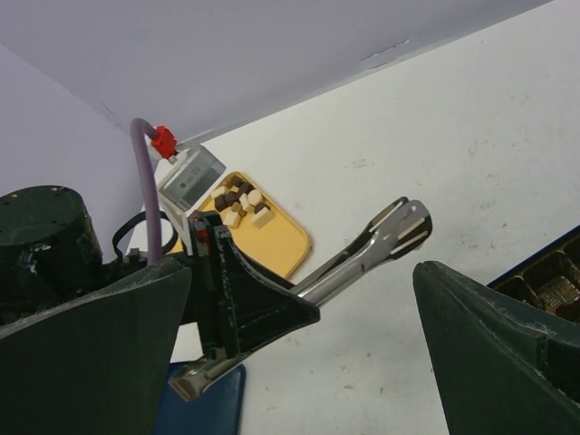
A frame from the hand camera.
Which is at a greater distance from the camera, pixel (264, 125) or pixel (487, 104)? Pixel (264, 125)
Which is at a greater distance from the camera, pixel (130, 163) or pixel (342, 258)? Pixel (130, 163)
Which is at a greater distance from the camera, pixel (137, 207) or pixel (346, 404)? Pixel (137, 207)
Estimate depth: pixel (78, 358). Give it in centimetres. 8.1 centimeters
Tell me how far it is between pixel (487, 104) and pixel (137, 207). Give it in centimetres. 84.4 centimeters
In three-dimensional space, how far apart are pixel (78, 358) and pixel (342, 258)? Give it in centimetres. 28.5 centimeters
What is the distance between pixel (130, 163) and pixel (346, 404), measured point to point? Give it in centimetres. 83.6 centimeters
